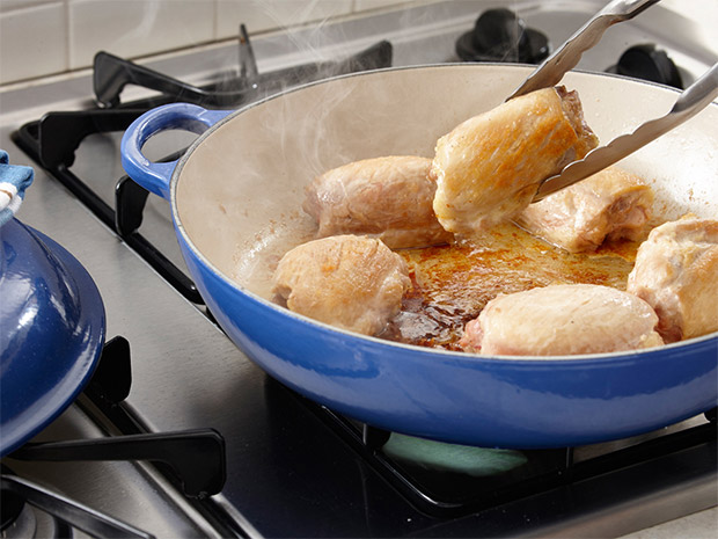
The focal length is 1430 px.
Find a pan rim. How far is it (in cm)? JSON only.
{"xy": [378, 341], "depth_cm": 62.8}
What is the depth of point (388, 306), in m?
0.743
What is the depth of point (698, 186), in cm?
87.3
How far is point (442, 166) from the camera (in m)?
0.774
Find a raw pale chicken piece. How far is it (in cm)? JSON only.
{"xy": [563, 321], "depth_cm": 67.9}
